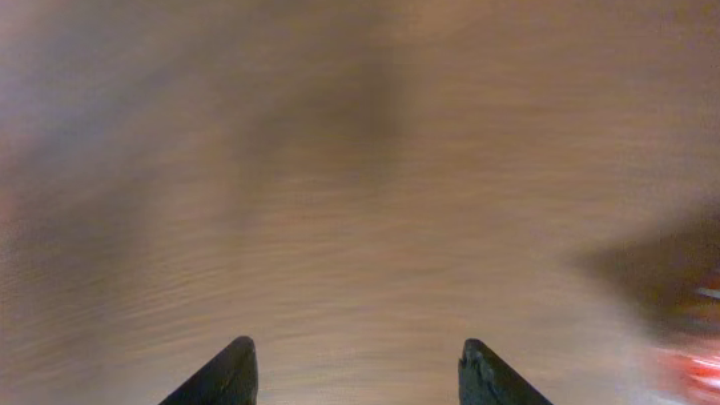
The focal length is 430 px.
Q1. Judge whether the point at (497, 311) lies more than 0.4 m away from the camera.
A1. No.

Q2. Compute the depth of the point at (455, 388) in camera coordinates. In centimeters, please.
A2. About 18.0 cm.

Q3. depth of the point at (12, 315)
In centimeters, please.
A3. About 28.4 cm.

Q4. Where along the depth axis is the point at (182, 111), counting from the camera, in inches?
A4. About 8.5 in.

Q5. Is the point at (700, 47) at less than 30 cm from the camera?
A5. Yes.

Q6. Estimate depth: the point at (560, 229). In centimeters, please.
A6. About 16.1 cm.

